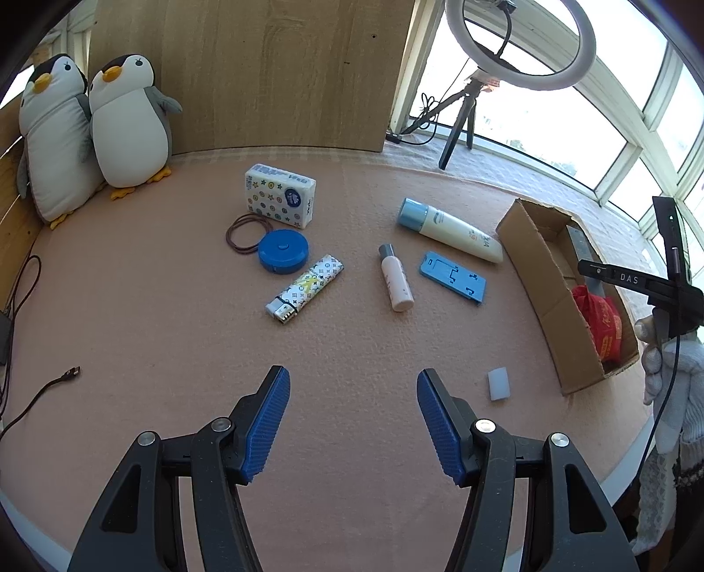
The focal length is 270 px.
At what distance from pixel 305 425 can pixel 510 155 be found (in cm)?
75.1

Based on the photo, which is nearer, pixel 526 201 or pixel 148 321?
pixel 148 321

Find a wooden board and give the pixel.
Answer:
(264,66)

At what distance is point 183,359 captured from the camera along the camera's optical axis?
0.188 m

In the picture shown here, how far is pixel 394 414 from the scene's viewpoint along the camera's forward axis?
19.8 cm

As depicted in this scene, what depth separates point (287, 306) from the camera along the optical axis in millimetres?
221

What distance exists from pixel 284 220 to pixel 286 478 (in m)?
0.244

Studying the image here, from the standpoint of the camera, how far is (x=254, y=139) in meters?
0.358

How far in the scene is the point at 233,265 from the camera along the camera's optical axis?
243 mm

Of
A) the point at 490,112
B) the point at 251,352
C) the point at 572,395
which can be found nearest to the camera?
the point at 251,352

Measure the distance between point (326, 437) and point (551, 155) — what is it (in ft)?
3.030

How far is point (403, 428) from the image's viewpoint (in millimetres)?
193

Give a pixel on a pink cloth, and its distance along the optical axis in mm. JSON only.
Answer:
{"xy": [176, 307], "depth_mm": 209}

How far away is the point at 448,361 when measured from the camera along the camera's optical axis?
23.0cm

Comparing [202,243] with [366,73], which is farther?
[366,73]

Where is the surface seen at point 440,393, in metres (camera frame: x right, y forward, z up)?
(0.032, 0.092, -0.034)

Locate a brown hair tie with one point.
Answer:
(244, 232)

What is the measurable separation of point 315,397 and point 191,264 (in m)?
0.177

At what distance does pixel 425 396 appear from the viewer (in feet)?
0.335

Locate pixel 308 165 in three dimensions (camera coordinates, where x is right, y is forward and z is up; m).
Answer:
(-0.065, 0.355, 0.196)

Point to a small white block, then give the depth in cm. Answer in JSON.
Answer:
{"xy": [499, 383], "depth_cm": 21.7}
